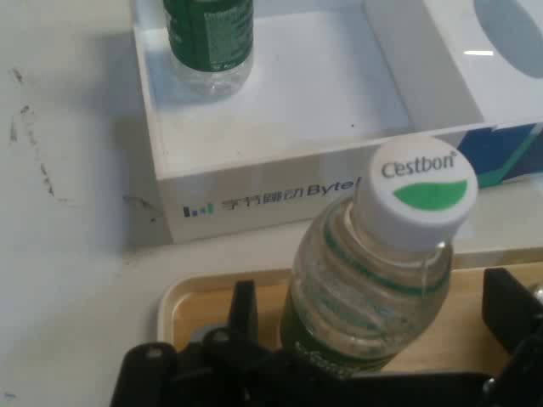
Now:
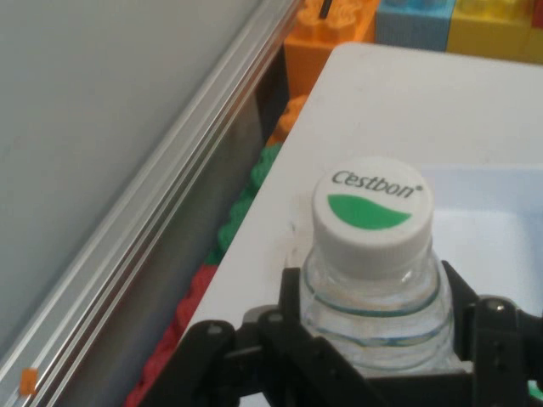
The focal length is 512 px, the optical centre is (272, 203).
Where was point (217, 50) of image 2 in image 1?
out of view
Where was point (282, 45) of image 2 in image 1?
out of view
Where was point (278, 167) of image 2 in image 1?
out of view
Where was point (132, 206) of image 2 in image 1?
out of view
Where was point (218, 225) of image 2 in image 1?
out of view
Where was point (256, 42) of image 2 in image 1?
out of view
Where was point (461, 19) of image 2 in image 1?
out of view
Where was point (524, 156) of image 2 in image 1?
out of view
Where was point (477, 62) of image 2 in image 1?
out of view
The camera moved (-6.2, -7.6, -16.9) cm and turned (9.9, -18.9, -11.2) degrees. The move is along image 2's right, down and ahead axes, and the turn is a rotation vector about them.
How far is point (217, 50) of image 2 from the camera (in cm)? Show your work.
In image 1: out of view, so can't triangulate
Depth by eye ≈ 92.3 cm
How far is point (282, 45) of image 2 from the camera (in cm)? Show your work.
In image 1: out of view, so can't triangulate
Depth by eye ≈ 104.5 cm
